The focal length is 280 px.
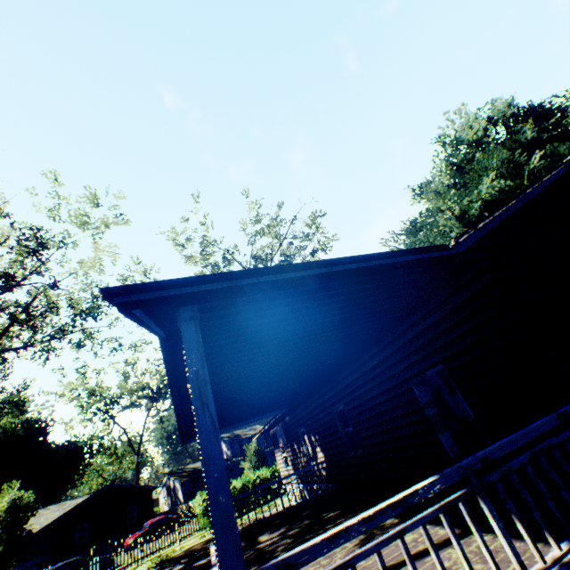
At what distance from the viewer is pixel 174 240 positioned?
23.4 meters

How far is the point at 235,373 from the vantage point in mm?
6066

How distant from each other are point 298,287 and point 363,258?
35.5 inches

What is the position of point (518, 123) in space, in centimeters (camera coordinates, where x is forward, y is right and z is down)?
(2992, 2455, -1697)

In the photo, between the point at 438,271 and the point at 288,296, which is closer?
the point at 288,296

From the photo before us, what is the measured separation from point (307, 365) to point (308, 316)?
130 inches

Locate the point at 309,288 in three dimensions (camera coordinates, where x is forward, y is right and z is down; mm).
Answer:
(3877, 333, 42)

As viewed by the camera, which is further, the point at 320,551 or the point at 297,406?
the point at 297,406

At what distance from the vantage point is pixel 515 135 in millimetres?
30156

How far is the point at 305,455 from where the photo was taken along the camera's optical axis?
14.6 m

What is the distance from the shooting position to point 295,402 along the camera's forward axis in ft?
41.2

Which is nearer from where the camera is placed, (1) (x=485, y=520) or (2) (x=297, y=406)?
(1) (x=485, y=520)

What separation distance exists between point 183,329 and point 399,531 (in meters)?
2.81

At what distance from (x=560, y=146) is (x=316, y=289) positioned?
34579 millimetres

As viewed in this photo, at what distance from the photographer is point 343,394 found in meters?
10.1

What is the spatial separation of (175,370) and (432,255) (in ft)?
27.0

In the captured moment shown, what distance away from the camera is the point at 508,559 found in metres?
3.20

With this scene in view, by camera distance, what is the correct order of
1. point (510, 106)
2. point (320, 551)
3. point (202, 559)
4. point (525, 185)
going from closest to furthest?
point (320, 551), point (202, 559), point (525, 185), point (510, 106)

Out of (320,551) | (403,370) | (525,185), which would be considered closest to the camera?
(320,551)

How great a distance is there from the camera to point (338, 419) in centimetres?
1088

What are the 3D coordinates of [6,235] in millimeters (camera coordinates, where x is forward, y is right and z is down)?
(16172, -15793, -2805)

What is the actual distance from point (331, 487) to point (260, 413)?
3.94 m

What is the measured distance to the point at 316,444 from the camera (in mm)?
13070
